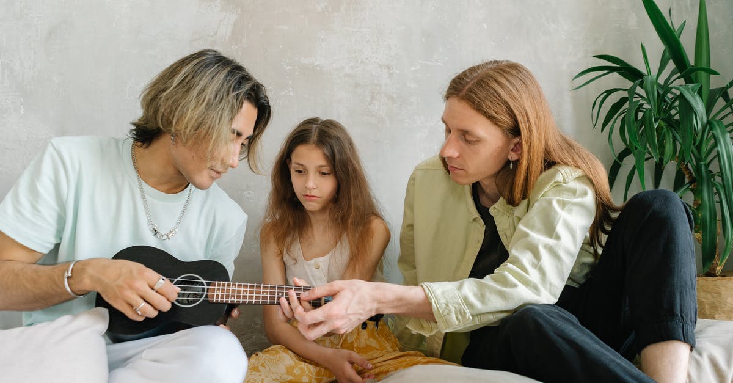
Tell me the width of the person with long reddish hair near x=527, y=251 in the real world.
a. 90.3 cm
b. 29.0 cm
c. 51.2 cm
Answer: c. 51.2 cm
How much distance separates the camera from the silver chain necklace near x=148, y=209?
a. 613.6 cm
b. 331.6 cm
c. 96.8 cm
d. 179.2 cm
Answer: d. 179.2 cm
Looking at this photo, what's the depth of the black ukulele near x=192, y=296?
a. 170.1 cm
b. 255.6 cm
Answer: a. 170.1 cm
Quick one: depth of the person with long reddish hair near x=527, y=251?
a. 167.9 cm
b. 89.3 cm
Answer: a. 167.9 cm
